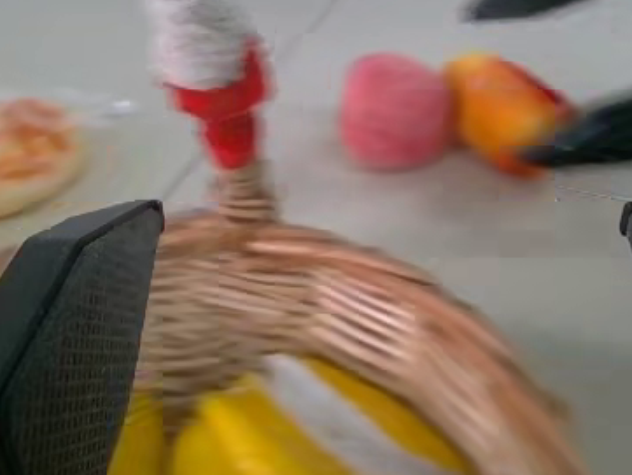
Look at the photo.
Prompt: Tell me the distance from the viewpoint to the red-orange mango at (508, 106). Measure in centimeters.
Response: Somewhere near 33.7 cm.

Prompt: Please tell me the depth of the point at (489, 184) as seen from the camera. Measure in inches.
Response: I'd estimate 14.2 in.

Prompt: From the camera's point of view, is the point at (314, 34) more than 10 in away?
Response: Yes.

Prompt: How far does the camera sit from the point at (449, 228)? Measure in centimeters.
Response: Its depth is about 33.8 cm.

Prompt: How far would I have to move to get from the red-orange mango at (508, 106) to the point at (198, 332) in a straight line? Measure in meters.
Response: About 0.197 m, straight-line.

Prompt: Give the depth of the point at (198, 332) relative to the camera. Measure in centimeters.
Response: It's about 22.8 cm away.

